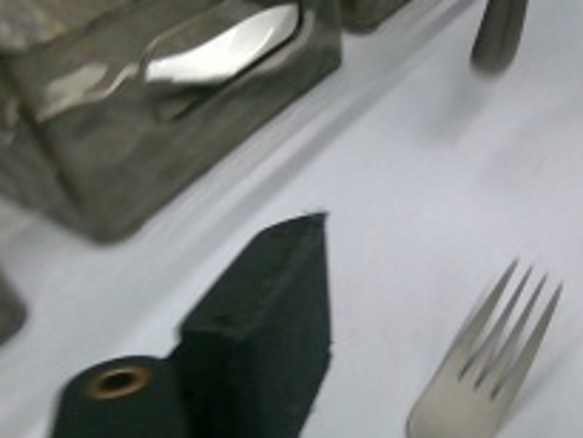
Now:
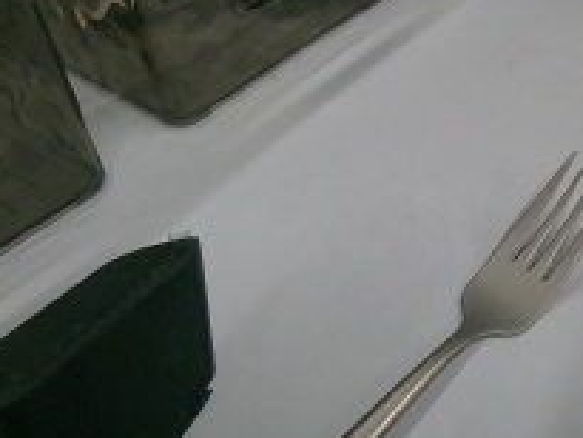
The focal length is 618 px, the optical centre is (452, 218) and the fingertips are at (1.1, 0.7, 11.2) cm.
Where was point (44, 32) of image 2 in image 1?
out of view
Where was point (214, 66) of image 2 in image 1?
[142, 177]
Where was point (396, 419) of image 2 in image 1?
out of view
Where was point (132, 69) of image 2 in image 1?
[50, 192]
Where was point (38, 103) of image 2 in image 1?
out of view
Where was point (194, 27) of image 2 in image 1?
[114, 144]
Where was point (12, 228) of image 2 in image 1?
out of view
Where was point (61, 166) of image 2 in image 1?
out of view
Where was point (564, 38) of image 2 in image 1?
[509, 112]
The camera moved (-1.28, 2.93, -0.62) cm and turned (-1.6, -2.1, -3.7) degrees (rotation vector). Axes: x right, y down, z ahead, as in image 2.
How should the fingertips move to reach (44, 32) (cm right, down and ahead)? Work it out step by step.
Same point in image 1: out of view, so can't triangulate
Depth by eye ≈ 16.4 cm
Right of the camera ≈ -11.0 cm
Down from the camera ≈ -5.0 cm
Offset = (right, down, depth) − fingertips = (-11.0, -5.0, 16.4) − (1.1, 0.7, 11.2) = (-12.1, -5.7, 5.2) cm
Between the fingers? no
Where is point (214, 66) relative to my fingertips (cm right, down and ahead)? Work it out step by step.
Same point in image 1: (142, 177)
Lens distortion: small
Corrected for the turn = (142, 177) rotated by (1.6, 2.1, 3.7) degrees = (173, 142)
Disparity in y = 142 − 66 = 76 px
Pixels from centre = 142 − 218 = -76 px
Depth = (focal length × move down − pixels from centre × move ahead) / disparity = (618 × 2.93 − (-76) × (-0.62)) / 76 = (1810.74 − 47.12) / 76 = 1763.62 / 76 = 23.2 cm
Right of the camera = (x − centre x) × depth / focal length = (214 − 452) × 23.2 / 618 = -8.9 cm
Down from the camera = (y − centre y) × depth / focal length = (66 − 218) × 23.2 / 618 = -5.7 cm
Offset = (right, down, depth) − fingertips = (-8.9, -5.7, 23.2) − (1.1, 0.7, 11.2) = (-10.0, -6.4, 12.0) cm
Between the fingers? no
